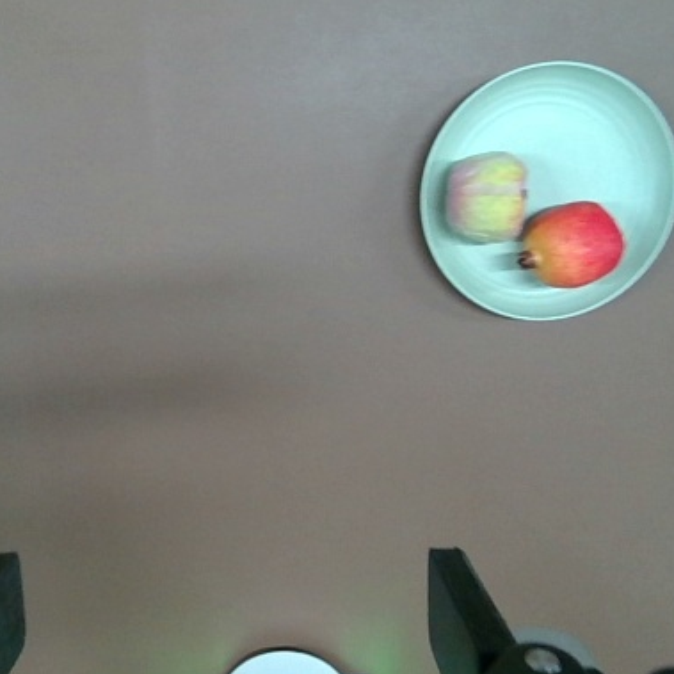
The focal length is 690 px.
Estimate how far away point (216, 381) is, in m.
0.672
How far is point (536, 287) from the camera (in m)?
0.640
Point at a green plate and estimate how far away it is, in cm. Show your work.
Position in the image: (593, 139)
Opposite edges: (550, 63), (550, 319)
Size in pixels = 319 - 63 = 256 px
Physical size ≈ 22.8 cm
Depth = focal length × physical size / size in pixels = 690 × 22.8 / 256 = 61.5 cm
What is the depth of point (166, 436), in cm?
68.5
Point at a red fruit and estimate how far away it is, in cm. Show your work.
Position in the image: (573, 242)
Opposite edges: (556, 206), (583, 285)
Size in pixels = √((583 - 556)² + (285 - 206)²) = 83 px
Physical size ≈ 6.9 cm
Depth = focal length × physical size / size in pixels = 690 × 6.9 / 83 = 57.4 cm
